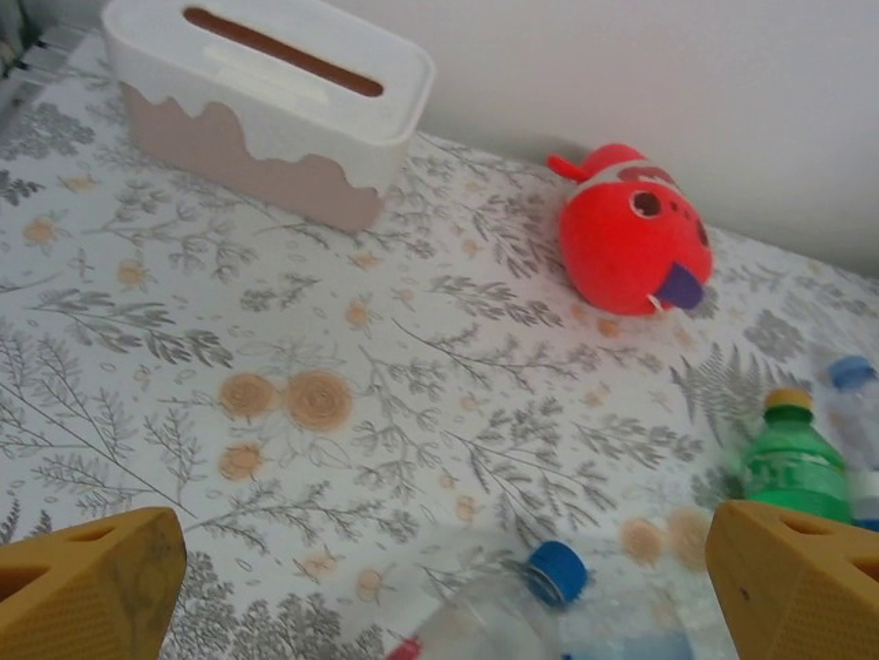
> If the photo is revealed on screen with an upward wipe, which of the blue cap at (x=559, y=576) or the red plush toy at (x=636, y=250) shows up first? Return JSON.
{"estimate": "the blue cap"}
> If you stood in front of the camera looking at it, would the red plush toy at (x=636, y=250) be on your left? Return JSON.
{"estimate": "yes"}
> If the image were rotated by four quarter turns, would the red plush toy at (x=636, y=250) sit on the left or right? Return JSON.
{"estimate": "right"}
